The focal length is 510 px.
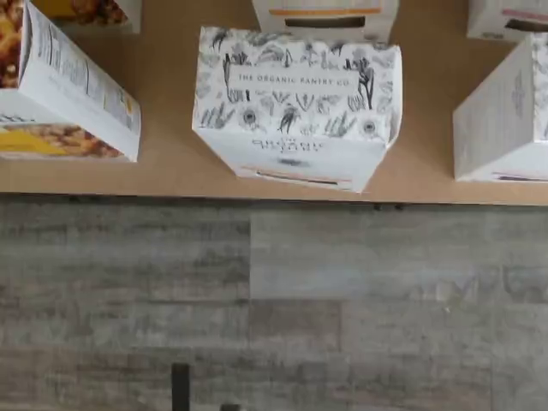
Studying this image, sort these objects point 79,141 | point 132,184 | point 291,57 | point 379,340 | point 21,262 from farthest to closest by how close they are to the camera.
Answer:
point 21,262
point 379,340
point 132,184
point 79,141
point 291,57

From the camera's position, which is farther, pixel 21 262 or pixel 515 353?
pixel 21 262

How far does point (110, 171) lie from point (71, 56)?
15.9cm

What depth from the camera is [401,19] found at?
19.57 inches

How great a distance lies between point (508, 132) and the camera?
338mm

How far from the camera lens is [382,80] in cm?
29.5

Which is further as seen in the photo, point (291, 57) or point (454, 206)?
point (454, 206)

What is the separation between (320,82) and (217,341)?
33.7 cm

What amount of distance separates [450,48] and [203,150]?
0.253 metres

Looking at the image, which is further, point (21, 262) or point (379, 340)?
point (21, 262)

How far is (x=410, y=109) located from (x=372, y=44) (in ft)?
0.660

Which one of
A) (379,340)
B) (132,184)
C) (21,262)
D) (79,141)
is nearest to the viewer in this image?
(79,141)

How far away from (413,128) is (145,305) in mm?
331

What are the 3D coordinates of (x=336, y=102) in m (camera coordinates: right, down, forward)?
(0.032, -0.065, 0.299)

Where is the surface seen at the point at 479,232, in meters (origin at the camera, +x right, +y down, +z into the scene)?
(0.206, 0.018, 0.539)

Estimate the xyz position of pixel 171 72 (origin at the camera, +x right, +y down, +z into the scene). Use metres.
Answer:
(-0.106, -0.138, 0.503)

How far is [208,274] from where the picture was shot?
556 mm

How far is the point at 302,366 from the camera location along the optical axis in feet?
1.765

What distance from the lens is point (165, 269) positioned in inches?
22.03

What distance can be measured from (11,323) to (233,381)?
251 mm

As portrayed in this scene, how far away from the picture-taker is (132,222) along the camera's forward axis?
568mm

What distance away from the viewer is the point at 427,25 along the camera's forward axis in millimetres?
494

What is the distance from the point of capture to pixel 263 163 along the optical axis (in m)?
0.392
